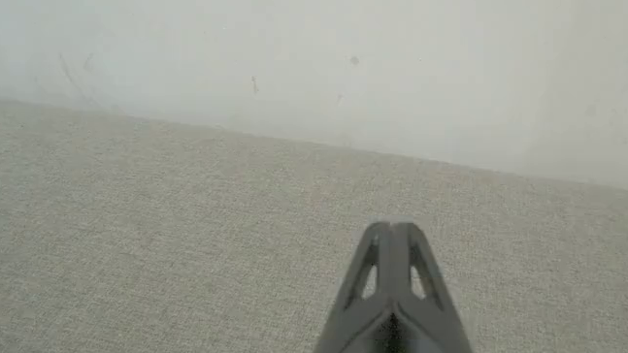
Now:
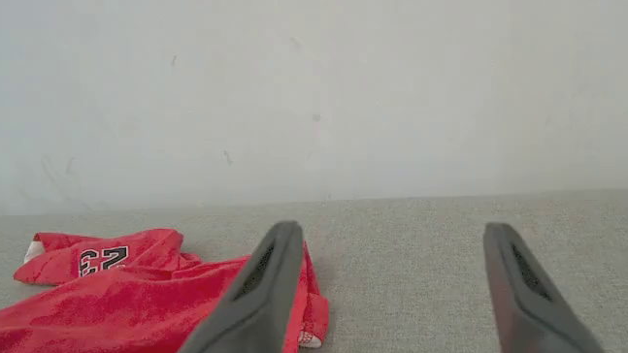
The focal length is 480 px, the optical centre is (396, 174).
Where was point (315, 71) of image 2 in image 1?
[363, 12]
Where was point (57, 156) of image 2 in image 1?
[76, 49]
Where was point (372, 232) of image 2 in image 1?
[400, 190]
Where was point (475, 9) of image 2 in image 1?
out of view
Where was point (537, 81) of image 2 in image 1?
[588, 68]
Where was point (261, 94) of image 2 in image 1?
[302, 25]
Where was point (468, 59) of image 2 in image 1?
[524, 31]
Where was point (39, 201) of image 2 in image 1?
[49, 91]
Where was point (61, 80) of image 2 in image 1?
out of view
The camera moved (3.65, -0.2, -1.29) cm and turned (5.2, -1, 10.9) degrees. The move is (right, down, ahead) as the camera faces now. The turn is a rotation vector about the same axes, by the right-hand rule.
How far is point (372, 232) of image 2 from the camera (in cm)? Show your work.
Same point in image 1: (400, 190)
Lens distortion: small
Corrected for the turn = (400, 190) rotated by (-5.2, 1, -10.9) degrees = (416, 232)
Parallax in x = 416 - 372 = 44 px
Pixels from centre = 416 - 396 = 20 px
Depth = (focal length · move right - pixels from centre · move ahead) / parallax = (480 · 3.65 - 20 · (-1.29)) / 44 = (1752 - (-25.8)) / 44 = 1777.8 / 44 = 40.4 cm
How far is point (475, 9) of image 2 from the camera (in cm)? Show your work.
Same point in image 1: out of view, so can't triangulate
Estimated depth ≈ 49.0 cm
